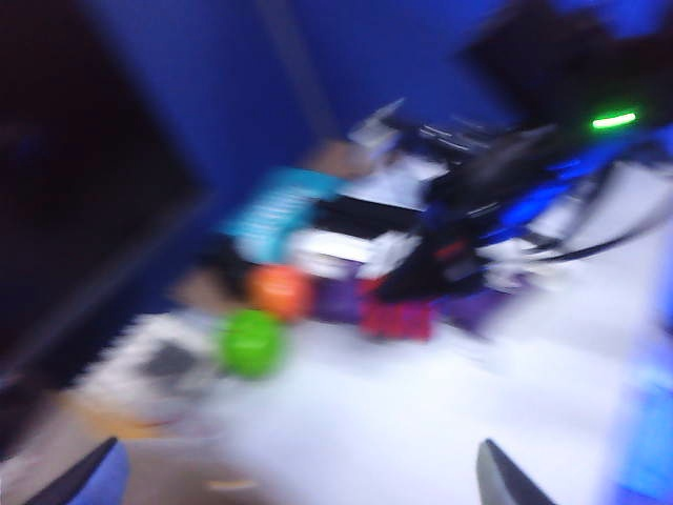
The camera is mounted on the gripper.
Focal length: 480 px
Depth of point x=291, y=160 from the viewer in m? Tell me briefly.
Roughly 0.853 metres.
what is distance of point x=510, y=306 to the camera
Measure in m. Tell me briefly.
That's 0.528 metres.
Need depth of point x=570, y=359 from the camera. Measure in m. Tell me briefly.
Roughly 0.459 metres from the viewpoint.
Point x=197, y=261 and point x=343, y=238: which one is nearer to the camera? Tell me briefly.
Pretty sure it's point x=343, y=238.
